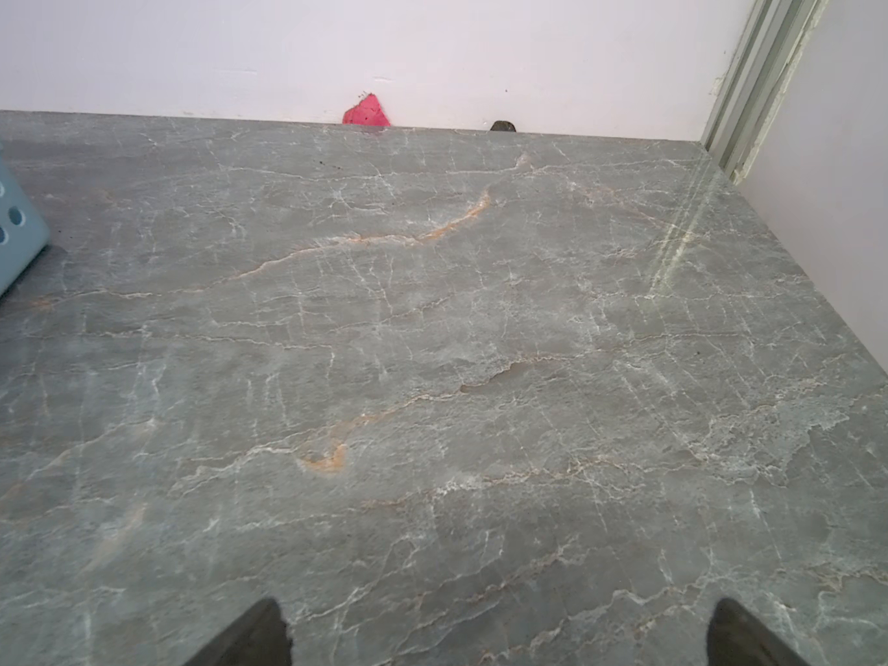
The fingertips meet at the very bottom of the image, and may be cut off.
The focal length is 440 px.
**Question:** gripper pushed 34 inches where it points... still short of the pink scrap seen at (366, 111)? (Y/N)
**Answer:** N

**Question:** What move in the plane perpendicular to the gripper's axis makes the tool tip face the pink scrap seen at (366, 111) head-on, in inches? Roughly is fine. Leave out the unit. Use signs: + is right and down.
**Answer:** (-4, -4)

